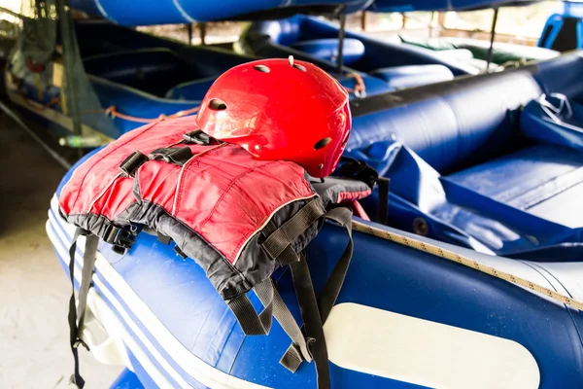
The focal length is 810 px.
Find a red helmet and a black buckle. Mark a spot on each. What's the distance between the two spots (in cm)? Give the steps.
Red helmet: at (280, 112), depth ~ 141.5 cm
Black buckle: at (172, 155), depth ~ 136.6 cm
Offset across the image ~ 19.7 cm
Depth offset = 141.5 - 136.6 = 4.9 cm
Distance = sqrt(offset across the image**2 + depth offset**2) = sqrt(19.7**2 + 4.9**2) = 20.3 cm
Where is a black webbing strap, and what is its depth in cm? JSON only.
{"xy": [328, 286], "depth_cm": 132.7}
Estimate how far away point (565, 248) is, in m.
2.003
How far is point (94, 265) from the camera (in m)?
1.564
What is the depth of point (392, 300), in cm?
133.6
